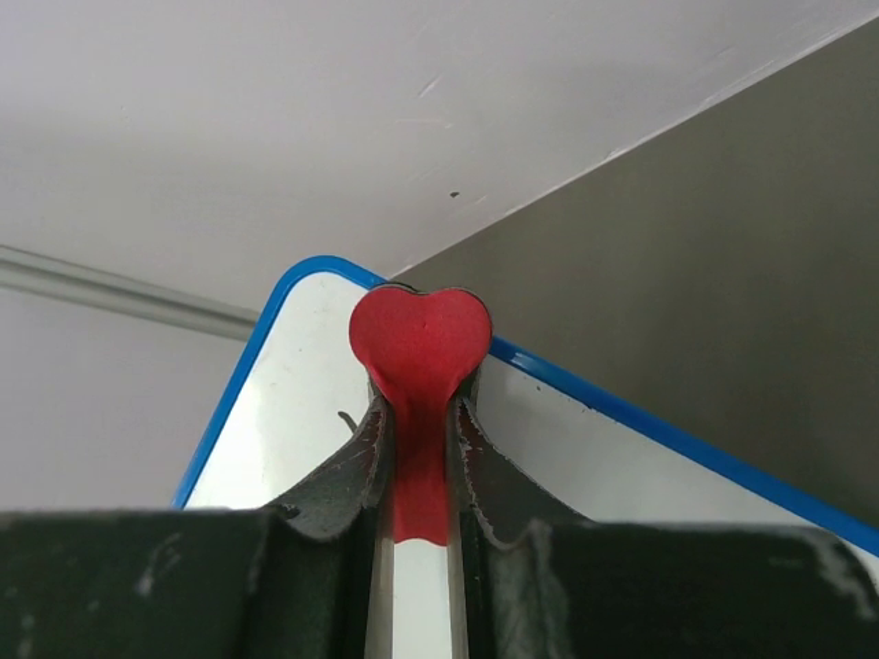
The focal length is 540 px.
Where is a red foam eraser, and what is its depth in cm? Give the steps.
Location: (416, 342)
Edge pixels: (408, 538), (422, 294)
Apparent span = √((422 − 408)² + (538 − 294)²) = 244 px
Real span ≈ 6.4 cm
Distance from the camera = focal length × real span / apparent span = 540 × 6.4 / 244 = 14.2 cm
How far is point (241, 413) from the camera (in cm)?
19.0
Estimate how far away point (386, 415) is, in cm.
13.2
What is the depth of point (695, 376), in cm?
21.4
